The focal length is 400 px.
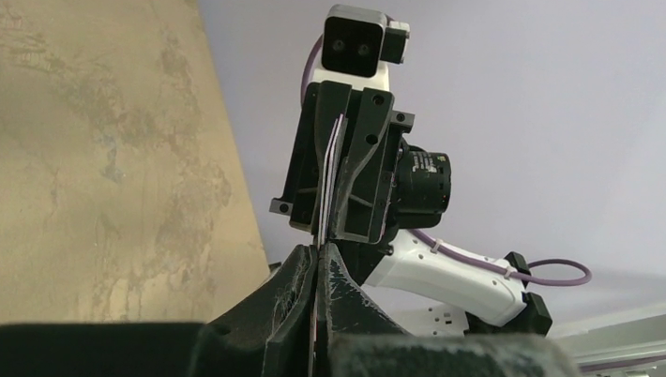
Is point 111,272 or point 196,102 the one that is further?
point 196,102

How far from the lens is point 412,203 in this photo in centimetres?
35.2

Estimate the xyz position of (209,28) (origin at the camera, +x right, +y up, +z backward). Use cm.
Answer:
(-24.5, 31.8, -79.8)

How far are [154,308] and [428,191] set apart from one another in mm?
345

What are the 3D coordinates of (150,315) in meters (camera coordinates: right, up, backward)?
(-0.209, -0.146, -0.464)

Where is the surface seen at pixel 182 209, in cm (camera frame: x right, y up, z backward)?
(-21.4, -3.0, -57.5)

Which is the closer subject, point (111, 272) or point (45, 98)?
point (45, 98)

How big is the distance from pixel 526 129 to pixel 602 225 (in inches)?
9.38

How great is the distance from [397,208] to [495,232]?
49.7 cm

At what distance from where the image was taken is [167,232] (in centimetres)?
52.8

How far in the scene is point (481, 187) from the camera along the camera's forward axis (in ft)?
2.528

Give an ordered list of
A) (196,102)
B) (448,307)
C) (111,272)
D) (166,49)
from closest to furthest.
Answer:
(111,272)
(448,307)
(166,49)
(196,102)

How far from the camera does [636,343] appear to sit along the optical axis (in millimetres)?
769

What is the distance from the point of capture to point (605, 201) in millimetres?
750

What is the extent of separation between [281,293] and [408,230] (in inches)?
13.29

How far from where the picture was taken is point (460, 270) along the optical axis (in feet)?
1.381

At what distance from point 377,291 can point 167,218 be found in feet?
1.427

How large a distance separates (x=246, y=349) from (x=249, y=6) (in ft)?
2.763

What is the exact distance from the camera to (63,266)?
37.0 cm

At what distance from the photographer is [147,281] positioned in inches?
18.57

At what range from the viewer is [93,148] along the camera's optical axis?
0.436 meters

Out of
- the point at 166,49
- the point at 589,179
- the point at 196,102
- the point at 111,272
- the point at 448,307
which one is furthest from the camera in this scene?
the point at 589,179

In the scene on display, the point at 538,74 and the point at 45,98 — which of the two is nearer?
the point at 45,98
